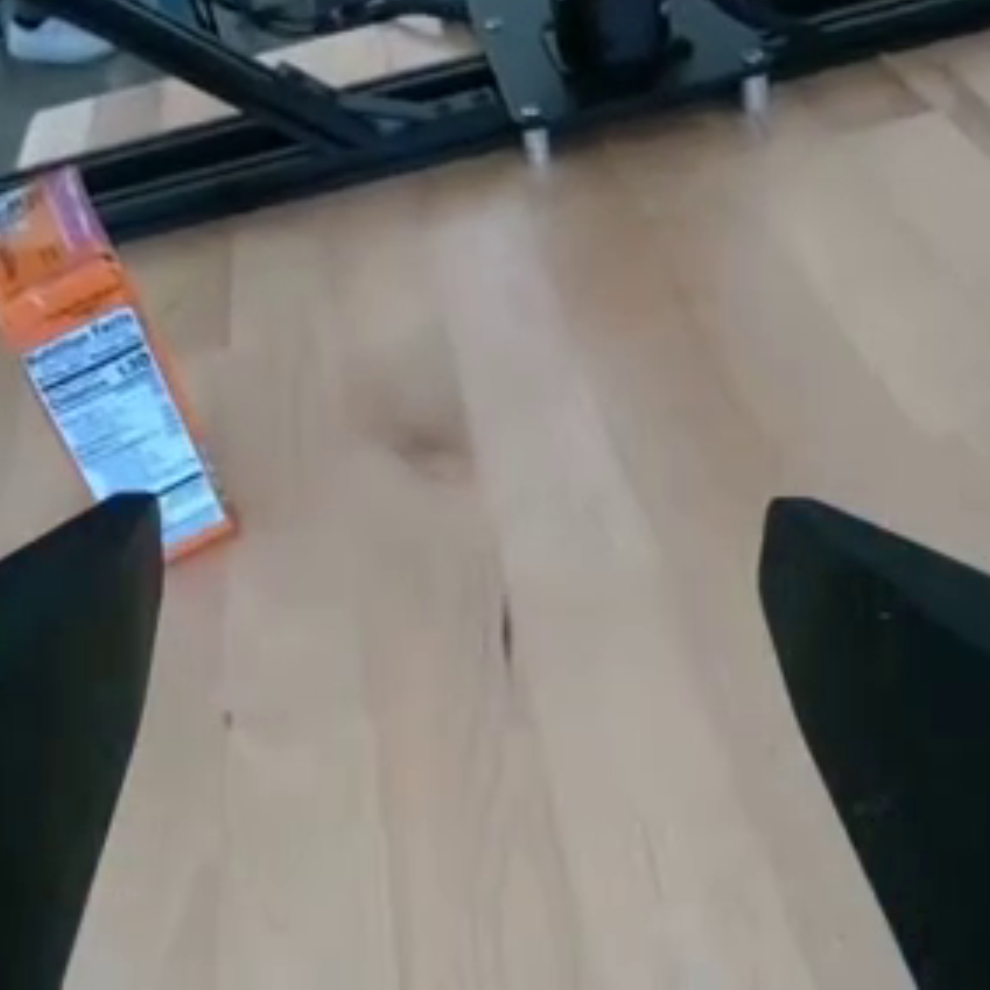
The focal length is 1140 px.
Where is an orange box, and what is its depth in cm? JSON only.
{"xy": [47, 267], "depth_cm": 33.1}
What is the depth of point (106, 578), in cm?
8.9
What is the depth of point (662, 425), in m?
0.400
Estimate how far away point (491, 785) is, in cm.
31.1
